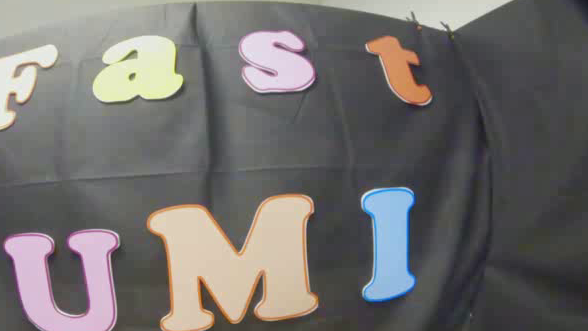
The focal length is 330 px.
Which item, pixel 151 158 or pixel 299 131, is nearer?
pixel 151 158

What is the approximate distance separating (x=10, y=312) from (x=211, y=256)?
0.524m

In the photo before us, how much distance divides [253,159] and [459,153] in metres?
0.678

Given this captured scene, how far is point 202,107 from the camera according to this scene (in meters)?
0.766

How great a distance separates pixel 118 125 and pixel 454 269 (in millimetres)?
1025

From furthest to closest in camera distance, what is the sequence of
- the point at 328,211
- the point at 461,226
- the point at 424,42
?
the point at 424,42 → the point at 461,226 → the point at 328,211

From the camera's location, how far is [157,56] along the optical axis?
798 millimetres

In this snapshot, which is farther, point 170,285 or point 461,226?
point 461,226

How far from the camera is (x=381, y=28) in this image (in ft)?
3.512

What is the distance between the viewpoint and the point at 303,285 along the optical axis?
695 mm

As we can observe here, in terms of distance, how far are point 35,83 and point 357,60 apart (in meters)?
0.934

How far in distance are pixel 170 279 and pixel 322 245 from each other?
0.355 m

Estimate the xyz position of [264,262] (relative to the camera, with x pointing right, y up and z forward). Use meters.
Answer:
(-0.059, -0.239, 0.680)

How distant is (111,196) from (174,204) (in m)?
0.146

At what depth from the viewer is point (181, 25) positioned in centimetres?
85.1

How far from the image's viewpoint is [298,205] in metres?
0.743

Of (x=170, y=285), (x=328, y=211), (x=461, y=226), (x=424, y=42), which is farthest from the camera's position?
(x=424, y=42)

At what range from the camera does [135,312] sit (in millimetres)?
566

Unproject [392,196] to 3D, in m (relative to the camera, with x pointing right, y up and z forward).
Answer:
(0.262, -0.079, 0.837)

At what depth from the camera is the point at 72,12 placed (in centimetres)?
95.8

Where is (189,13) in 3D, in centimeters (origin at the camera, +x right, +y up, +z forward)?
(-26.3, 55.0, 87.4)

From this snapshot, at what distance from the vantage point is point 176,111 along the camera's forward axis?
75.0 centimetres
